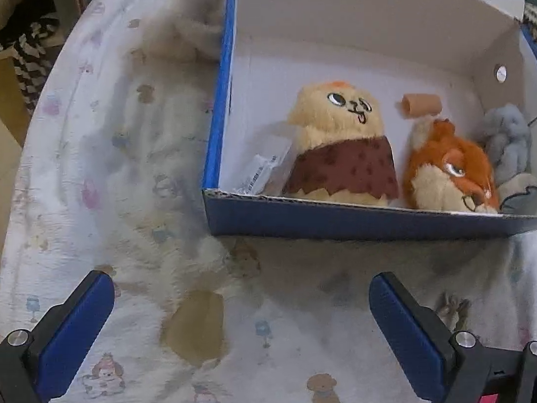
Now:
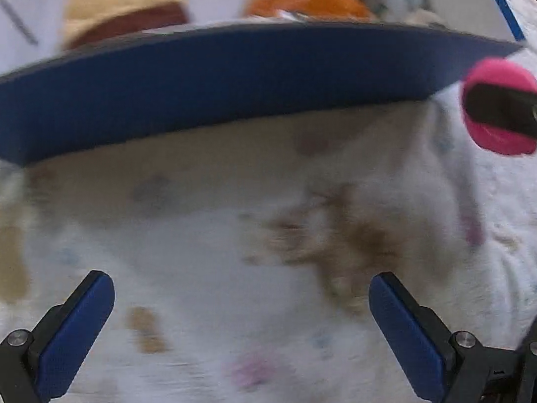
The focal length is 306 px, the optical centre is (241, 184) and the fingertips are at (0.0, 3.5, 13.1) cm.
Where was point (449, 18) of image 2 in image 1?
out of view
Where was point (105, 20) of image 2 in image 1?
[341, 140]
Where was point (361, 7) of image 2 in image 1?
[490, 165]
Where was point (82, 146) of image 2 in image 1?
[288, 237]
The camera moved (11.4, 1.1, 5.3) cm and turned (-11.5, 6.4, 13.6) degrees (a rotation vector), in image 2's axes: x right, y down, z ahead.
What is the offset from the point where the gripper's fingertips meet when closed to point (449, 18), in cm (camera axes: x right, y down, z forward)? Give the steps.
Match in image 1: out of view, so can't triangulate
Depth by eye ≈ 17.0 cm
Right of the camera ≈ 16.1 cm
Down from the camera ≈ -12.8 cm
From the fingertips = (right, down, depth) − fingertips = (16.1, -12.8, 17.0) − (0.0, 3.5, 13.1) = (16.1, -16.3, 3.9) cm
Between the fingers? no
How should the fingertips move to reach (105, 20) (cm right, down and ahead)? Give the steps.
Match in image 1: (341, 140)
Lens distortion: too large to triangulate
Depth by eye ≈ 14.7 cm
Right of the camera ≈ -7.9 cm
Down from the camera ≈ -9.5 cm
From the fingertips = (right, down, depth) − fingertips = (-7.9, -9.5, 14.7) − (0.0, 3.5, 13.1) = (-7.9, -13.0, 1.6) cm
Between the fingers? no
